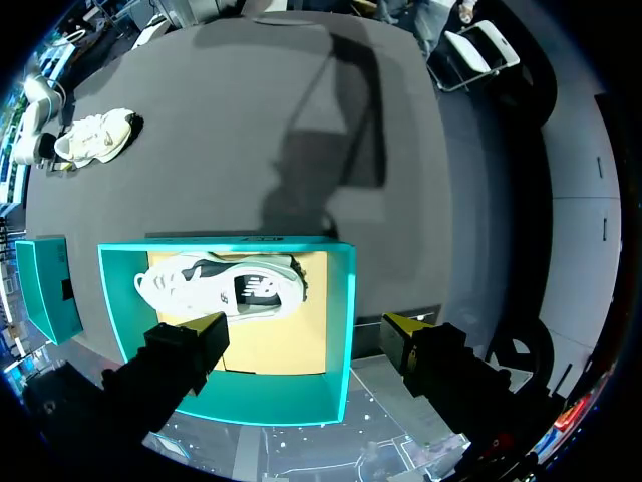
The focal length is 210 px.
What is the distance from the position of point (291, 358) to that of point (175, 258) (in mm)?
286

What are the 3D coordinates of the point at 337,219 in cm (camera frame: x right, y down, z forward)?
(4.4, -3.5, 37.1)

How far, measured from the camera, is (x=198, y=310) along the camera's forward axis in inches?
10.24

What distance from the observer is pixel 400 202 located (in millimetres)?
381

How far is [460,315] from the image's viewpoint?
1274 mm

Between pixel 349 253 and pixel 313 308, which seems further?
pixel 313 308

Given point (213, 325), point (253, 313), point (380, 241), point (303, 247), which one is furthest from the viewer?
point (380, 241)

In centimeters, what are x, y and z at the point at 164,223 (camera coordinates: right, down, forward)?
(-28.7, -3.0, 33.8)

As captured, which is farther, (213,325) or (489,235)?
(489,235)

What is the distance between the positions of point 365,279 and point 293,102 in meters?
0.365

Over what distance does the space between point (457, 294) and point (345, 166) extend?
4.749ft

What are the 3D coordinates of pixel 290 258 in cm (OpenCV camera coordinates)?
(-3.6, 3.1, 34.4)

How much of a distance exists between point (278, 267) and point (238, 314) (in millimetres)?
88

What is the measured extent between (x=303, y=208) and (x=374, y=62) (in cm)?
39.3

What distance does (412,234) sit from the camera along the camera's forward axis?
0.389m

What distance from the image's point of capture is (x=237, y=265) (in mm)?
278

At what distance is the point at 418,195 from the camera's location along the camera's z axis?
15.15 inches

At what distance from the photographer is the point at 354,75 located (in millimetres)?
352

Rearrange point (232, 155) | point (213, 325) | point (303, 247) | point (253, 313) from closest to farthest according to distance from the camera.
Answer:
point (213, 325), point (303, 247), point (253, 313), point (232, 155)

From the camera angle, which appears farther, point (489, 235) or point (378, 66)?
point (489, 235)

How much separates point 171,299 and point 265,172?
0.864ft

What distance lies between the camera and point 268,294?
1.033 feet

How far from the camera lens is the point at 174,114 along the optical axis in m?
0.321
